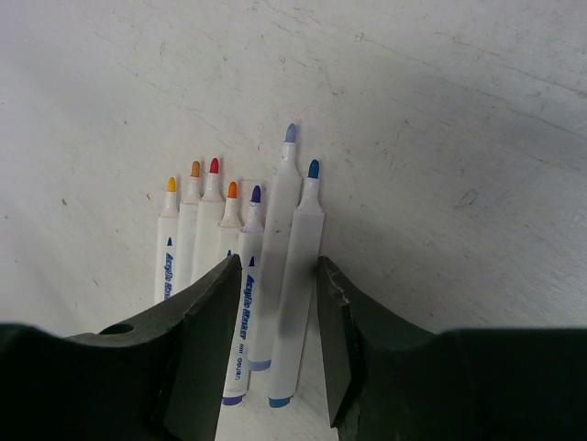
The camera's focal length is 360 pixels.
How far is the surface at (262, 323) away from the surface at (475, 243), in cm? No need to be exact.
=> It's about 10 centimeters.
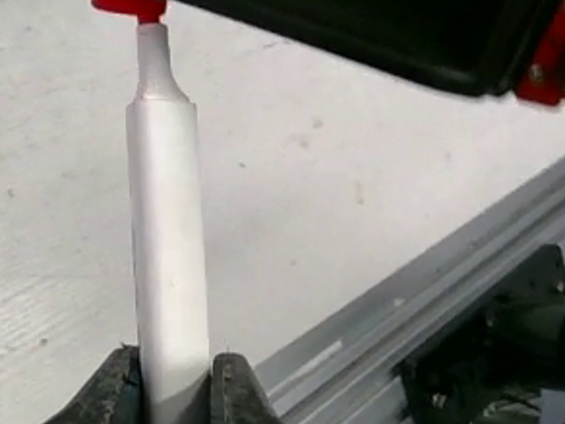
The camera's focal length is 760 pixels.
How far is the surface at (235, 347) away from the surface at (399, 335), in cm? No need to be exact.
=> It's about 14 centimeters.
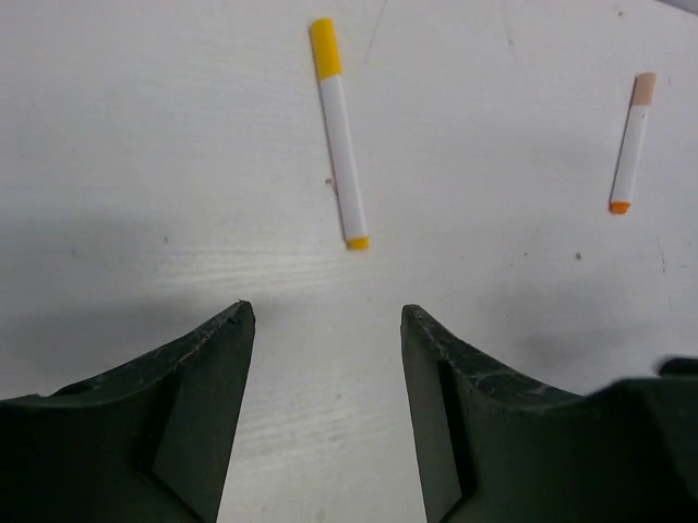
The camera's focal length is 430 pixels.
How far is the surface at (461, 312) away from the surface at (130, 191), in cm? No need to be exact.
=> It's about 20 centimeters.
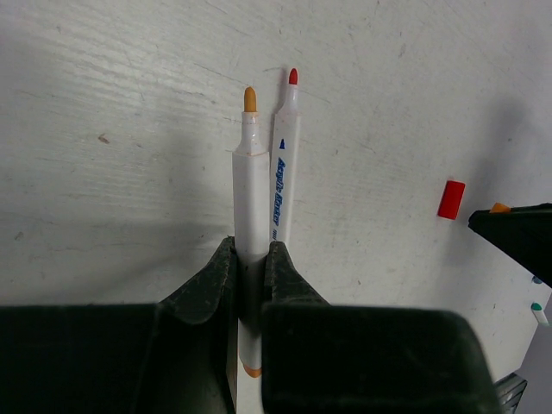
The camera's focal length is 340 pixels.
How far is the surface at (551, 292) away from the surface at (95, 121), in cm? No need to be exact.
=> It's about 76 centimeters.
